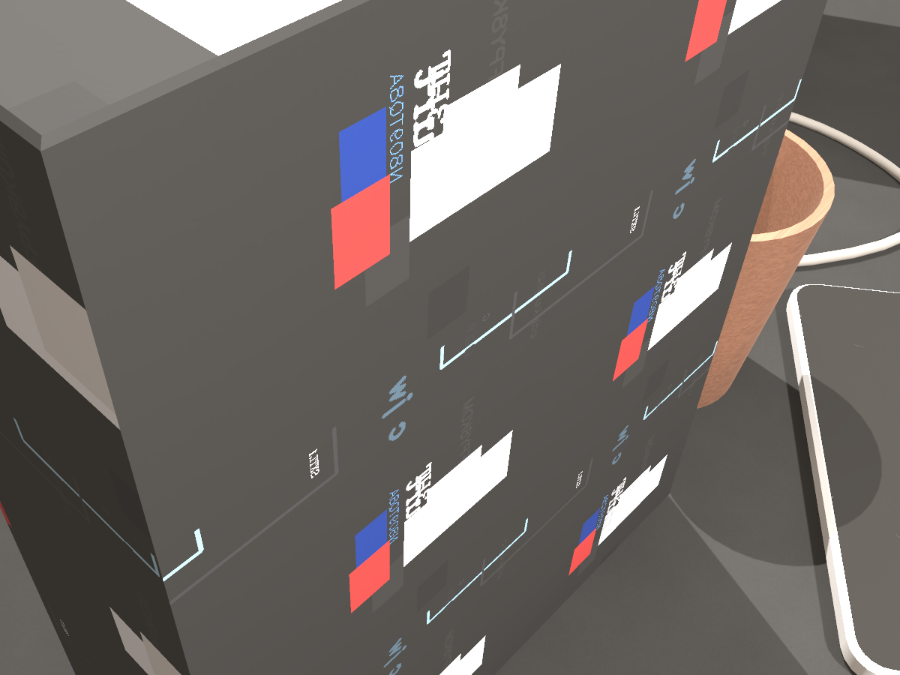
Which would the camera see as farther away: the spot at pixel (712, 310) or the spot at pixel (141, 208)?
spot at pixel (712, 310)
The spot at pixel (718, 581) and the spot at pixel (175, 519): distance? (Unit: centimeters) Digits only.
21.0
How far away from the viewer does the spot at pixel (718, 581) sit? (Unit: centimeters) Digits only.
30.0
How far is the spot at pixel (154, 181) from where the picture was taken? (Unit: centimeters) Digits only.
9.8
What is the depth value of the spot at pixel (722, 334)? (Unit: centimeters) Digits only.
31.4
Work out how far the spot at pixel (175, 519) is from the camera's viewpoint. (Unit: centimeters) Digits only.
12.9
